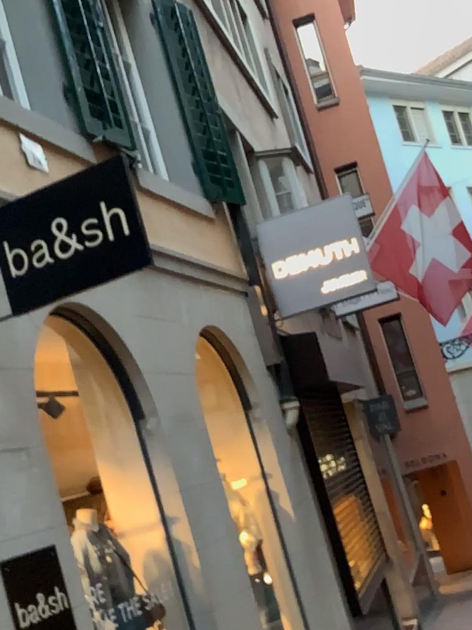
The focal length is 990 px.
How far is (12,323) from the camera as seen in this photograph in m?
3.98

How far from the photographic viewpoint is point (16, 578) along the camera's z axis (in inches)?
136

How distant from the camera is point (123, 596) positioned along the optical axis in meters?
4.74

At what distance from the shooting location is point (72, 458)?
445cm
